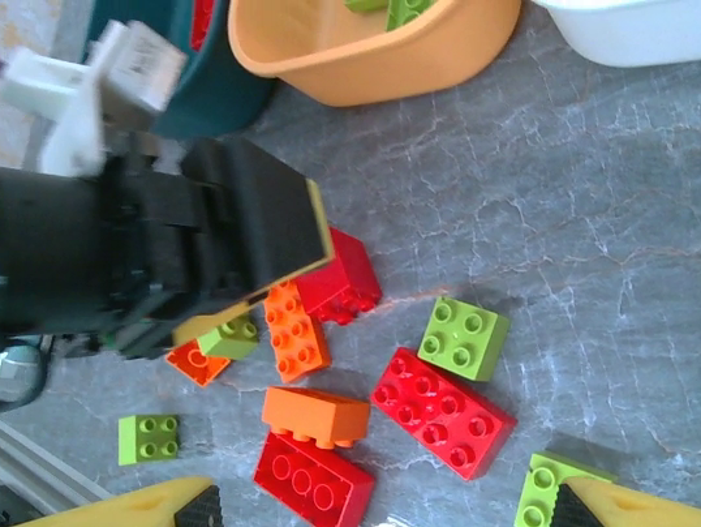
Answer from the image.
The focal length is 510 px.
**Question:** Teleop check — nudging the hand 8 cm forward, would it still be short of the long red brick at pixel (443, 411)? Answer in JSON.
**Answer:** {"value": true}

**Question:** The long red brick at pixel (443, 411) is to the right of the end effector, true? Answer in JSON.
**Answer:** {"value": true}

